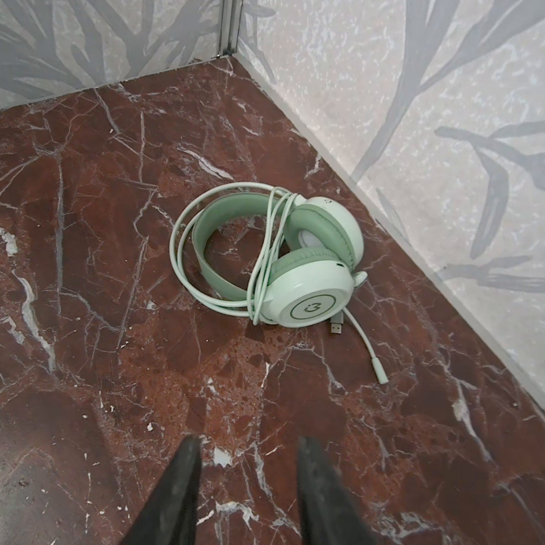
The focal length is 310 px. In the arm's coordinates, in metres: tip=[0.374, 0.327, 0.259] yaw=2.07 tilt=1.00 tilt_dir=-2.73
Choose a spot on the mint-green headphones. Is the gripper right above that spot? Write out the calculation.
Mint-green headphones: at (299, 286)
Going straight down, the gripper lands at: (206, 459)
Error right in the picture ≈ 0.080 m
Error up in the picture ≈ 0.139 m
Picture right, in the arm's axes = (cos(yaw), sin(yaw)) = (cos(2.07), sin(2.07)) = (-0.479, 0.878)
Picture up, in the arm's axes = (-sin(yaw), cos(yaw)) = (-0.878, -0.479)
Move = error right × picture right + error up × picture up = 0.080 × (-0.479, 0.878) + 0.139 × (-0.878, -0.479) = (-0.160, 0.004) m
New position = tip + move = (0.374, 0.327) + (-0.160, 0.004) = (0.214, 0.331) m
Length of the move = √((-0.160)² + 0.004²) = 0.160 m
Lined up (within 0.02 m)? 0.160 ≥ 0.02, so no
